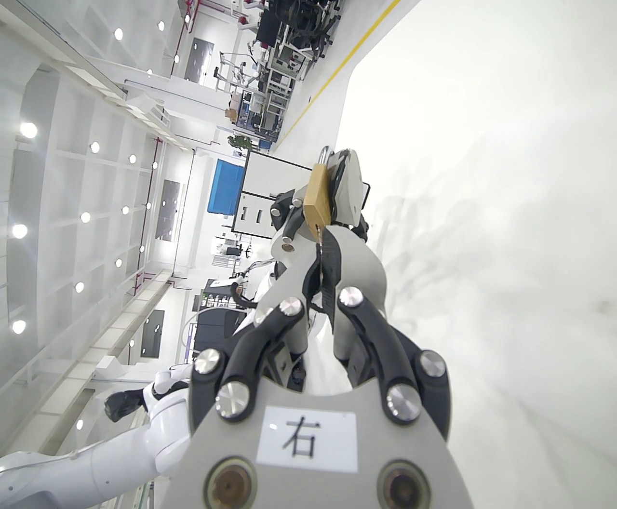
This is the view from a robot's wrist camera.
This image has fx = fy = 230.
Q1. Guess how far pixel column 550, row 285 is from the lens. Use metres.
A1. Pixel column 550, row 285 sits about 0.143 m away.

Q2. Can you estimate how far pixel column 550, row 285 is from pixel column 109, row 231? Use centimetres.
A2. I'd say 582.1 cm.

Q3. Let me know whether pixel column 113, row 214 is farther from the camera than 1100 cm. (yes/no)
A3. no

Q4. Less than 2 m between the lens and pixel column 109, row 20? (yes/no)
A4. no

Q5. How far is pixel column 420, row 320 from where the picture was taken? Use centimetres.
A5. It's roughly 24.0 cm from the lens.

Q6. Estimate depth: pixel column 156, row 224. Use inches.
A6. Its depth is about 207.7 in.

